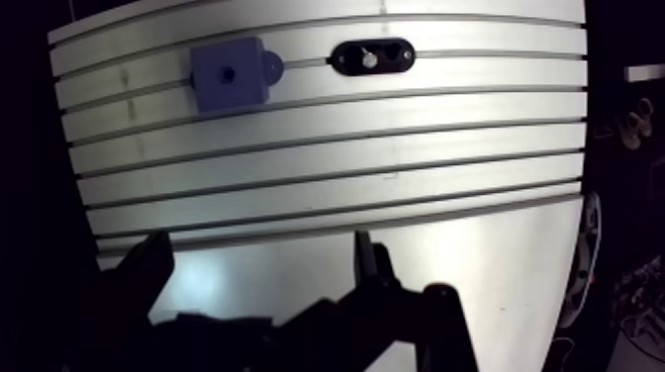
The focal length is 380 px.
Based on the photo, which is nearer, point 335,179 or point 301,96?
point 301,96

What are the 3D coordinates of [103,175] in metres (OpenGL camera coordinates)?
(-0.327, 0.030, -0.481)

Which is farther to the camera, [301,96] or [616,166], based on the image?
[616,166]

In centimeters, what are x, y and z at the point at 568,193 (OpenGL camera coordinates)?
(39.7, 0.5, -53.7)

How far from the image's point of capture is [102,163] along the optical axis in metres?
0.473

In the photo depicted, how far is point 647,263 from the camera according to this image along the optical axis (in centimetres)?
171.2

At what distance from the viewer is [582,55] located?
47.0cm

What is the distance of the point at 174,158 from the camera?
48.7 cm

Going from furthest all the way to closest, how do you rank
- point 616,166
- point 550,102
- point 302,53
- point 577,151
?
point 616,166 → point 577,151 → point 550,102 → point 302,53

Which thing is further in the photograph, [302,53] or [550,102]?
[550,102]

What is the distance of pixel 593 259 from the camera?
554 mm

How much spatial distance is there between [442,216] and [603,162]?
1.633 m

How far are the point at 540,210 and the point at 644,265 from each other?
2.045 meters

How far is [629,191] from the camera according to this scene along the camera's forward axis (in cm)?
163.8

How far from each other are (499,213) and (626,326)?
2103 millimetres

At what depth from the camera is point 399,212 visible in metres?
0.528

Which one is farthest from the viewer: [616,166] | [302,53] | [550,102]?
[616,166]

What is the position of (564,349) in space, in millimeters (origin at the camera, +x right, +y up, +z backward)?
(1451, -944, -1862)

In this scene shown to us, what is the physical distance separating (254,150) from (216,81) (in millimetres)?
125

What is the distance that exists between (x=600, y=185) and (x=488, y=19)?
1681mm

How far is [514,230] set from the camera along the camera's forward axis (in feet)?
1.772

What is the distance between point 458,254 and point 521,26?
351 mm

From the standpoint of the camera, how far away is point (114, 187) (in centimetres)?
48.7
